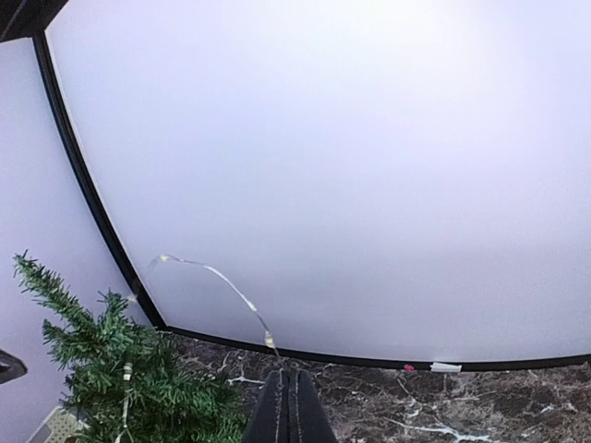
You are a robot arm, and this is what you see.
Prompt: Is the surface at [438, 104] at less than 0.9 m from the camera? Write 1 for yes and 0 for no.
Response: 1

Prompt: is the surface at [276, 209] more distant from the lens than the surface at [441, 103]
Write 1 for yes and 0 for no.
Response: 1

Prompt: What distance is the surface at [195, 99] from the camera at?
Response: 0.502 m.

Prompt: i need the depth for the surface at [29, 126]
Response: 0.579 m.

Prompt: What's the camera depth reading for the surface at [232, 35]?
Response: 0.423 m.

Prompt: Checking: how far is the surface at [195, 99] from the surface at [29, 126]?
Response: 0.489 m.

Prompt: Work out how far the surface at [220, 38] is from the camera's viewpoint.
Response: 0.433 m.

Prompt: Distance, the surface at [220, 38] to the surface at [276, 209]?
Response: 0.303 m.

